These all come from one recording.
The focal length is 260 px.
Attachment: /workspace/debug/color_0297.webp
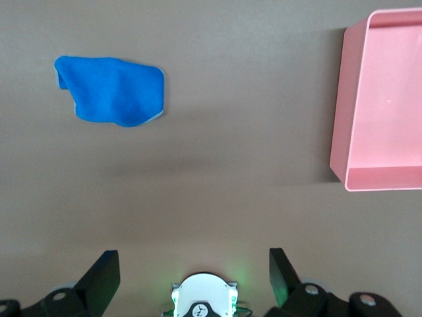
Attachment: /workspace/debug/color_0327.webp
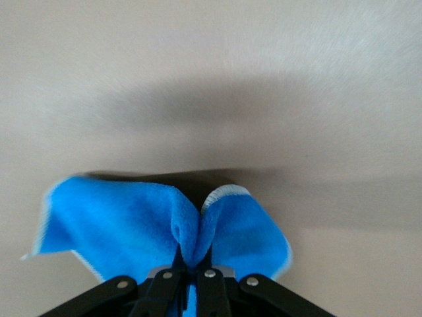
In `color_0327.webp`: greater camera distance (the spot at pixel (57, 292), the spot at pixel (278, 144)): spot at pixel (57, 292)
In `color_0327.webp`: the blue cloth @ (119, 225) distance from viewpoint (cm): 19
